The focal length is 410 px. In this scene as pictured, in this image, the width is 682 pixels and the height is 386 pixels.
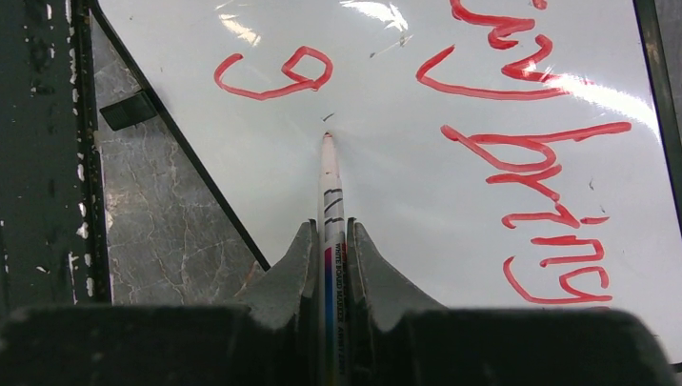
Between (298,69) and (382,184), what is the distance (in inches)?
2.62

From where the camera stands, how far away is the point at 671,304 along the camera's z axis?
7.57 inches

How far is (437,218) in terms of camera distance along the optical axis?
20.2 centimetres

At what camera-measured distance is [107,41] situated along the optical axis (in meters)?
0.216

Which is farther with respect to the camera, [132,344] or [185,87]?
[185,87]

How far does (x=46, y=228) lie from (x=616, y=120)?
279 millimetres

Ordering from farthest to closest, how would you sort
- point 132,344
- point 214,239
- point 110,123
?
point 214,239
point 110,123
point 132,344

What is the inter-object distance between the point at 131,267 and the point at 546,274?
0.228 meters

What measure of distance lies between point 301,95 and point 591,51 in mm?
116

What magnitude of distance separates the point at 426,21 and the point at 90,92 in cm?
17.9

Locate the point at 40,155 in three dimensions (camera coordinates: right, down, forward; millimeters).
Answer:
(-159, -20, 215)

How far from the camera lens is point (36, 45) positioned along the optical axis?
205 mm

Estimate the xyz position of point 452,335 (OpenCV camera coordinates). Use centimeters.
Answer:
(0.9, 1.1, 3.2)

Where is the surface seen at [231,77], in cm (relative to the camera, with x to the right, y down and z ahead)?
(-5.1, -5.4, 19.2)

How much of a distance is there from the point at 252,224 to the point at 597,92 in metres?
0.179

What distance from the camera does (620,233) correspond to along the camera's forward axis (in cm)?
18.1

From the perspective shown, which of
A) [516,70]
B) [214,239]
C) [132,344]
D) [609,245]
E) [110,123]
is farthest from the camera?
[214,239]

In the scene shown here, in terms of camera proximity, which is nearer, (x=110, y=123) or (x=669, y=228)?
(x=669, y=228)

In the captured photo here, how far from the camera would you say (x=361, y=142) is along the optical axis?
0.191 m

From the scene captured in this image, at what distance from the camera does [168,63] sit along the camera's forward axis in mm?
197

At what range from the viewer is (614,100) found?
15.4 cm

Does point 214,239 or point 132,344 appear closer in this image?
point 132,344

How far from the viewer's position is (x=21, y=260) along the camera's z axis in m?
0.221
